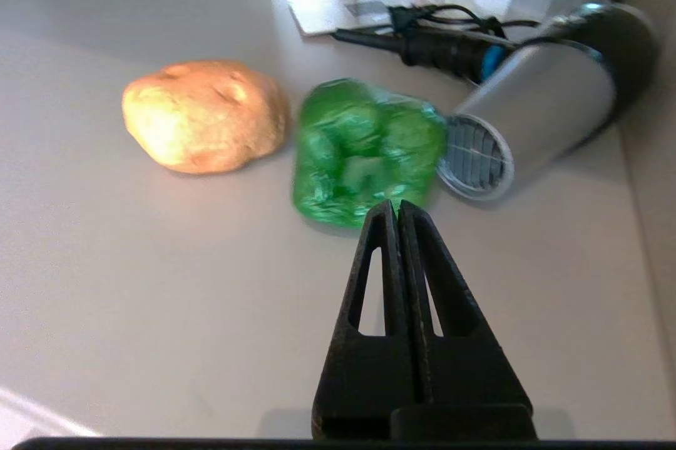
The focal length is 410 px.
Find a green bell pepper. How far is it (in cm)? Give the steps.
Pixel: (367, 160)
Opposite edges: (343, 226), (385, 90)
Span in pixels = √((385 - 343)² + (226 - 90)²) = 142 px
Actual span ≈ 6.6 cm
Distance from the camera = focal length · actual span / span in pixels = 410 · 6.6 / 142 = 19.1 cm
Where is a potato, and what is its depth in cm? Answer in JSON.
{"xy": [206, 115], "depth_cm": 21.6}
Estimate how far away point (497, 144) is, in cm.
21.2
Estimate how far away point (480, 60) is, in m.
0.33
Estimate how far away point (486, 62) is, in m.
0.32
